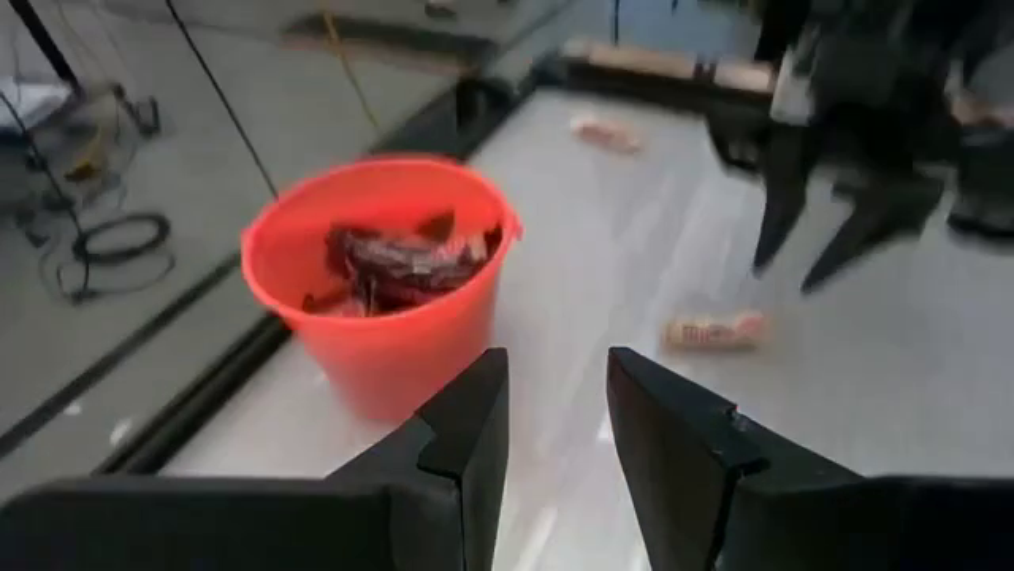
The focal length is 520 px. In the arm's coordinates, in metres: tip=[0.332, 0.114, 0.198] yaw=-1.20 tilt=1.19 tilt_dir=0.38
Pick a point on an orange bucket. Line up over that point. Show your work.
Orange bucket: at (381, 278)
Going straight down, the gripper lands: below the image
Offset right in the image ≈ -0.086 m
Offset up in the image ≈ 0.151 m
Image right, in the arm's axes = (cos(yaw), sin(yaw)) = (cos(-1.20), sin(-1.20)) = (0.362, -0.932)
Image up, in the arm's axes = (-sin(yaw), cos(yaw)) = (0.932, 0.362)
Move = offset right · image right + offset up · image up = -0.086 · (0.362, -0.932) + 0.151 · (0.932, 0.362) = (0.110, 0.135) m
New position = tip + move = (0.332, 0.114) + (0.110, 0.135) = (0.442, 0.249) m
Length of the move = √(0.110² + 0.135²) = 0.174 m
Lined up before the move (within 0.02 m)? 0.174 ≥ 0.02, so no
